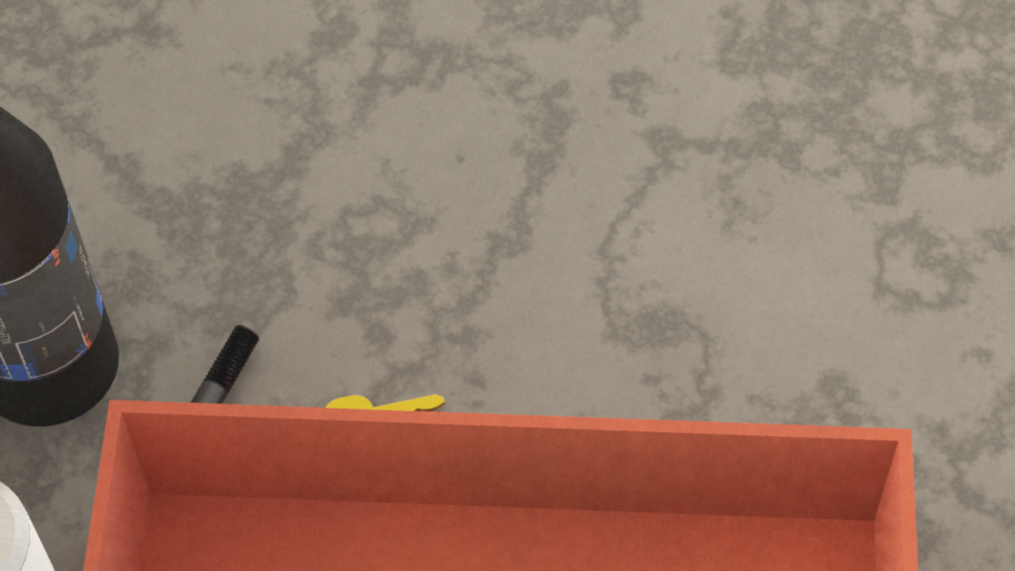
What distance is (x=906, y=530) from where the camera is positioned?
0.816m

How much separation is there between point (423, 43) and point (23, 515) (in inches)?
13.54

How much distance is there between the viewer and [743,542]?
2.929ft

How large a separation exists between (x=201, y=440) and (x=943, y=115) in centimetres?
36.4

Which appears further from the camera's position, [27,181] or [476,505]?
[476,505]

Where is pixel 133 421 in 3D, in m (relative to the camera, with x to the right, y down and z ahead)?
(-0.141, 0.051, 0.852)

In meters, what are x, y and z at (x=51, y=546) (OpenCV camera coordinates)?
(-0.182, 0.104, 0.900)

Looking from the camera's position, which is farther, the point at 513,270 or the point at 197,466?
the point at 513,270

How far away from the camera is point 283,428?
0.851m

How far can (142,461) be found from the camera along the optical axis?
0.882m

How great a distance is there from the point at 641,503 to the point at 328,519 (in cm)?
12.5

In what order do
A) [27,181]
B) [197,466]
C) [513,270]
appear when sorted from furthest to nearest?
[513,270], [197,466], [27,181]

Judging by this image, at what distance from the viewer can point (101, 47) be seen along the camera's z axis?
102.4cm

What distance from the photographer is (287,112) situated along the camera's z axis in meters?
1.004

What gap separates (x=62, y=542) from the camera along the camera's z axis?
2.955 feet

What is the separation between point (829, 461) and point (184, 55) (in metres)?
0.360

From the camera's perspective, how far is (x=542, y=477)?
34.49 inches

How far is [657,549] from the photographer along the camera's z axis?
2.926 feet

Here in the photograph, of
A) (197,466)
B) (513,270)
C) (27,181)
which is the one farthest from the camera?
(513,270)

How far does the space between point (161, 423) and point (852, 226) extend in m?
0.313

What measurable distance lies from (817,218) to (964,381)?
0.097 m

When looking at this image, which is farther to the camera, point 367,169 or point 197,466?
point 367,169

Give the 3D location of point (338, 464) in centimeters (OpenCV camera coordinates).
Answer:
(-6.5, 6.9, 87.5)
